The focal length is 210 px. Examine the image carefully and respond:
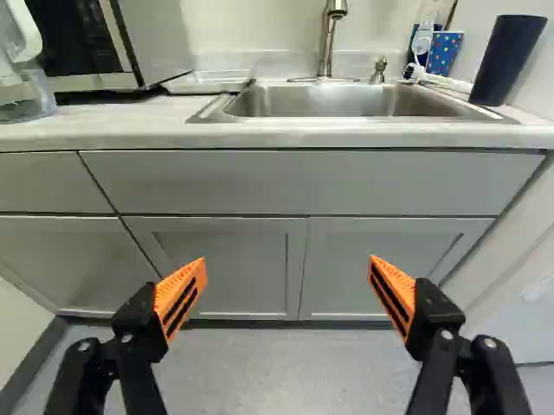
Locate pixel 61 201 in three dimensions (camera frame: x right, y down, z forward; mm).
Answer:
(-486, -32, 435)

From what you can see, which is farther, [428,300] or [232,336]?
[232,336]

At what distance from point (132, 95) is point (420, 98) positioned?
820mm

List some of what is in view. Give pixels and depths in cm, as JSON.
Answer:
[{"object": "tap", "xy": [326, 39], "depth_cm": 64.4}, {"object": "dark cup", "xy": [510, 60], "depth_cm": 41.3}, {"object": "sink", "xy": [346, 103], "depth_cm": 74.0}, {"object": "cabinets", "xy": [389, 181], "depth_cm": 41.7}, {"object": "spotted cup", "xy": [443, 52], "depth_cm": 62.7}, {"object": "counter", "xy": [131, 121], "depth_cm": 39.7}]

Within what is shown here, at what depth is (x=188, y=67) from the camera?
2.482 ft

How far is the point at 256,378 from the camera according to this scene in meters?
0.739

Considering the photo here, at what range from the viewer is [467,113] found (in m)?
0.432

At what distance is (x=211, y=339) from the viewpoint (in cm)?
83.3

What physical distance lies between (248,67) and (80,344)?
940 millimetres

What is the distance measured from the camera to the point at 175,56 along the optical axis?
0.659 m

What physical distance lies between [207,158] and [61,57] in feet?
1.478

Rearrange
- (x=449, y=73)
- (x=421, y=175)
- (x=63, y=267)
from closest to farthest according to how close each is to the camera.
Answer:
(x=421, y=175) < (x=63, y=267) < (x=449, y=73)

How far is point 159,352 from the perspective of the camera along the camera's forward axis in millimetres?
118

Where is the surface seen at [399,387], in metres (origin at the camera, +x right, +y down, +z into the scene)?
(0.406, 0.612, 0.724)

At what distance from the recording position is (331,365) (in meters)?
0.774

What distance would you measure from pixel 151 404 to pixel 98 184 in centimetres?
49.7

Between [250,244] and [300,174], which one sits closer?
[300,174]

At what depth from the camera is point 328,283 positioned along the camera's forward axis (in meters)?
0.602
